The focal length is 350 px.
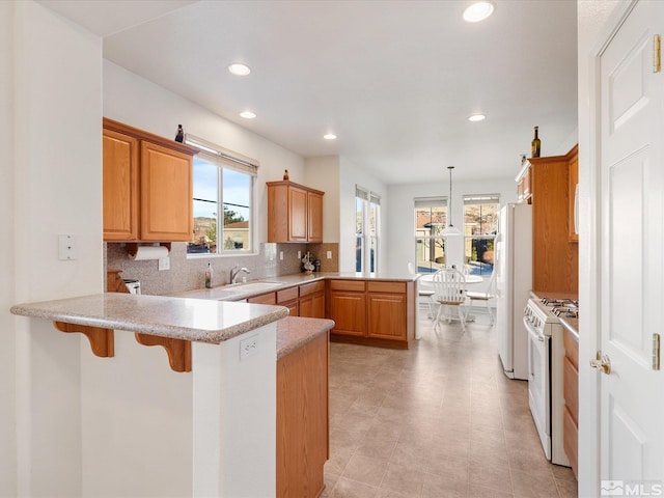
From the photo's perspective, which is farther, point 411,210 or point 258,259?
point 411,210

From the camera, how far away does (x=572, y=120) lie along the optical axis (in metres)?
3.82

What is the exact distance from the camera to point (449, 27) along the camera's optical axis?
2182 mm

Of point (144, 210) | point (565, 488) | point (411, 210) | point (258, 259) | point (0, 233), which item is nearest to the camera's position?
point (0, 233)

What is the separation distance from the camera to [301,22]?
2.14 m

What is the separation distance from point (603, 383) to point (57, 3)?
249 cm

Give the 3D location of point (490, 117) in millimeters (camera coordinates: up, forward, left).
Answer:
(1406, 3771, -1695)

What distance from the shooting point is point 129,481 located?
4.52ft

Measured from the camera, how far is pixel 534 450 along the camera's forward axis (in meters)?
2.22

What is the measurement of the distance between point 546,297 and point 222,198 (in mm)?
3265

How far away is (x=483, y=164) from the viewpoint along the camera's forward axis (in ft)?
19.6

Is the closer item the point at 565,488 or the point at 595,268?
the point at 595,268

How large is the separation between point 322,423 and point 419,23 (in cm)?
237

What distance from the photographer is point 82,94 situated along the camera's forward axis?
1440 mm

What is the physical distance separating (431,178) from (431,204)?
0.72 m

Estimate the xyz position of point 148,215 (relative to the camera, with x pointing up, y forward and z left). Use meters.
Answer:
(0.23, 2.38, 1.24)

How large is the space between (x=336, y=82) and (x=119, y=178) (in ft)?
6.01

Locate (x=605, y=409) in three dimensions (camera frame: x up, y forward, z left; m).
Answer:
(-0.59, 1.30, -1.01)

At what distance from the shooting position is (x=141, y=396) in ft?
4.39

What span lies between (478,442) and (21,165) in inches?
111

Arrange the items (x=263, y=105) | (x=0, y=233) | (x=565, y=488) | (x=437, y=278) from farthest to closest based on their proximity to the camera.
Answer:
(x=437, y=278), (x=263, y=105), (x=565, y=488), (x=0, y=233)

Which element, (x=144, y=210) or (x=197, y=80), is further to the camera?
(x=197, y=80)

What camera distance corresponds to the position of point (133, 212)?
2.28 m
